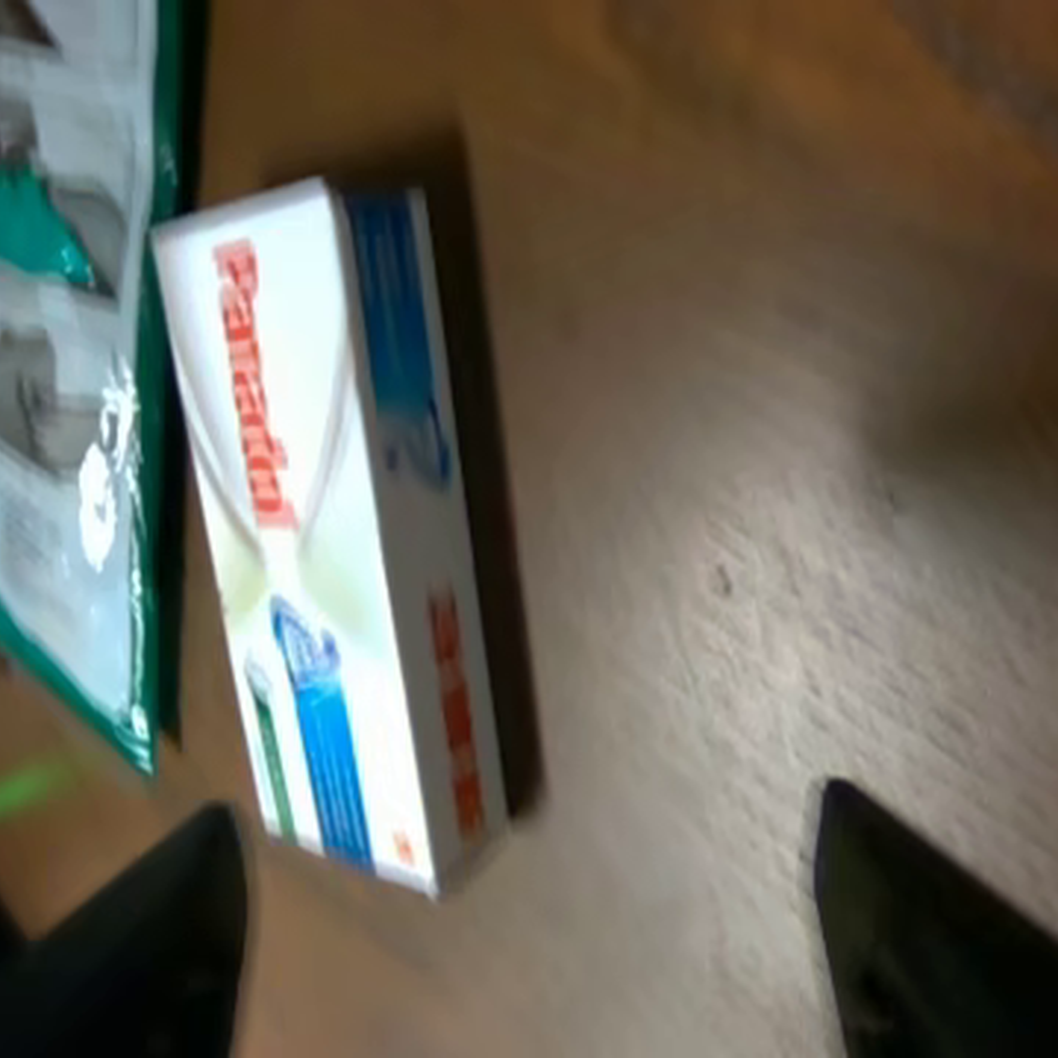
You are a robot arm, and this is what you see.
Prompt: I need the image direction: is the pale green packet up or down from the box @ x=298, y=265 in this shot?
Response: Up.

Prompt: To bring the box @ x=298, y=265 to the pale green packet, should the robot move it toward the left or the right side of the image?
Response: Left.

